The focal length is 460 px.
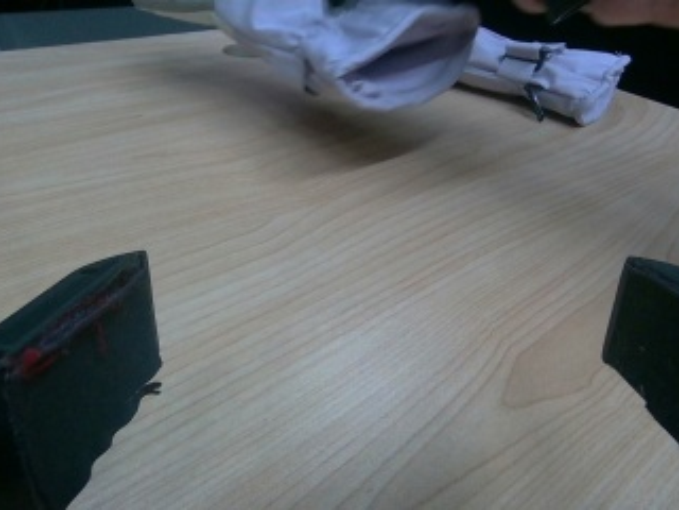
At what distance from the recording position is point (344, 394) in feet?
0.490

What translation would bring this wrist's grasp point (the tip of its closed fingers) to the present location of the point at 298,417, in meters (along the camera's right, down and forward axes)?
(-0.022, 0.042, 0.028)

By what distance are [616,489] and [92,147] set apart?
29.4cm

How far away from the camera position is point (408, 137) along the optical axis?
0.310 m

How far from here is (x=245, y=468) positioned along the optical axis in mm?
127

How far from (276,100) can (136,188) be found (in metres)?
0.147

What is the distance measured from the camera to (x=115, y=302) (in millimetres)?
70

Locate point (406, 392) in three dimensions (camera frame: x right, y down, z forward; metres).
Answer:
(0.022, 0.045, 0.152)

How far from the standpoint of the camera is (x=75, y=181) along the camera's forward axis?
23.8cm

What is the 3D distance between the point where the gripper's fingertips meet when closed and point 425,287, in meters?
0.084

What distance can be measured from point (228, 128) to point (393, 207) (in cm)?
13.2

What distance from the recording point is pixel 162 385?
14.6 centimetres

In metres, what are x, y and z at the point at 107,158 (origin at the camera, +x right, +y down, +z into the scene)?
(-0.132, -0.055, 0.260)

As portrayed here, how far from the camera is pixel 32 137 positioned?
0.273 m

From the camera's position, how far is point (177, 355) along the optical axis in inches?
6.14

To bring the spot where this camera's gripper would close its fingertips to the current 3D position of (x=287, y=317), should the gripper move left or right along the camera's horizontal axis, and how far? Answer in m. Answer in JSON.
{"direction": "left", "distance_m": 0.029}

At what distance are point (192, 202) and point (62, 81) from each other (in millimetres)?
211

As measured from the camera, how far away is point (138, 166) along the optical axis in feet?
0.838

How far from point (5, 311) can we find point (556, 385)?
0.198 meters

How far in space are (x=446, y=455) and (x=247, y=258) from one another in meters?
0.112

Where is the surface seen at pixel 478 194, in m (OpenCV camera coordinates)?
(0.077, -0.034, 0.256)

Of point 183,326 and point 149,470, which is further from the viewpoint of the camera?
point 183,326

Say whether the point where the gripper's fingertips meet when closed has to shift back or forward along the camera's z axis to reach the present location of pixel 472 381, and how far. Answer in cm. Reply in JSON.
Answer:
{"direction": "forward", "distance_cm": 4.3}

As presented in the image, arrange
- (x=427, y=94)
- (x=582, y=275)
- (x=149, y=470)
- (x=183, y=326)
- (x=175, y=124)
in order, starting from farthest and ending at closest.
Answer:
(x=175, y=124) > (x=427, y=94) > (x=582, y=275) > (x=183, y=326) > (x=149, y=470)

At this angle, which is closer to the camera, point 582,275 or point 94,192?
point 582,275

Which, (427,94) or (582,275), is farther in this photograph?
(427,94)

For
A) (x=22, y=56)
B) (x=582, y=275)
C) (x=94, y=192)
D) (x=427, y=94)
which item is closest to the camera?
(x=582, y=275)
